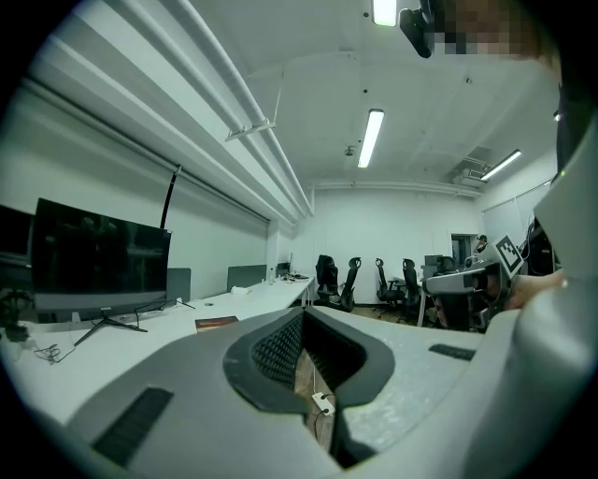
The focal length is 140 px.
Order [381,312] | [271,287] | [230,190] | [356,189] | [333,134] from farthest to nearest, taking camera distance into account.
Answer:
[356,189], [381,312], [333,134], [271,287], [230,190]

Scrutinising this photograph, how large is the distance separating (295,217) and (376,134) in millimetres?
2227

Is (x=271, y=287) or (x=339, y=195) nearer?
(x=271, y=287)

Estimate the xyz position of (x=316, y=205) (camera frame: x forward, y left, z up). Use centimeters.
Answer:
(346.5, -38.9, 80.2)

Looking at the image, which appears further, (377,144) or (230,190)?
(377,144)

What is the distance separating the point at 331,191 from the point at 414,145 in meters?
2.136

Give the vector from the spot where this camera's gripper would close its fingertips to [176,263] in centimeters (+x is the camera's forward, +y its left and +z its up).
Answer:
(82.4, 103.3, -16.0)

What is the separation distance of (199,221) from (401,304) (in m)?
3.694

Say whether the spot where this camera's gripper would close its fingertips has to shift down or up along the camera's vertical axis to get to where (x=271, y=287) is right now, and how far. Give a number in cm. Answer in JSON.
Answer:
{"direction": "down", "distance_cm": 55.5}

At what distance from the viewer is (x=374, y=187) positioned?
9.747ft

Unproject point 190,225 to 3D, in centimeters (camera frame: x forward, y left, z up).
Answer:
(107.5, 98.8, 10.3)

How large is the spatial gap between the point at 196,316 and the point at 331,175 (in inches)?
142.55

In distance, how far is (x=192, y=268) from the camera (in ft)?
3.558

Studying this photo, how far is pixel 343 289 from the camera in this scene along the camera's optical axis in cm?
193.6

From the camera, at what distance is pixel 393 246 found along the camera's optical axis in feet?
9.406

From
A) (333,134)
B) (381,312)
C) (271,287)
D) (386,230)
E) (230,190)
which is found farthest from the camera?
(386,230)

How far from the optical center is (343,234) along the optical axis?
3186 millimetres

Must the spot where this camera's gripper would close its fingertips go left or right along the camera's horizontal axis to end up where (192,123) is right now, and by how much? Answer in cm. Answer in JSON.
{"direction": "left", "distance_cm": 79.4}

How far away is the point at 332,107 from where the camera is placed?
1647mm

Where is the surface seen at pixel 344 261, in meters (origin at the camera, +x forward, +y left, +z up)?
(3.071, -0.978, -0.540)

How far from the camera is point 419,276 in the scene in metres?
2.261

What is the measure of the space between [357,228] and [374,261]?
833mm

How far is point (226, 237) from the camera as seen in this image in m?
1.553

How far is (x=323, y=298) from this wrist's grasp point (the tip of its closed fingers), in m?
2.270

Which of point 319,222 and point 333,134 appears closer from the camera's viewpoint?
point 333,134

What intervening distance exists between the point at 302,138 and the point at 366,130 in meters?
1.226

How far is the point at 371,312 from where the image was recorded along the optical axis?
101.01 inches
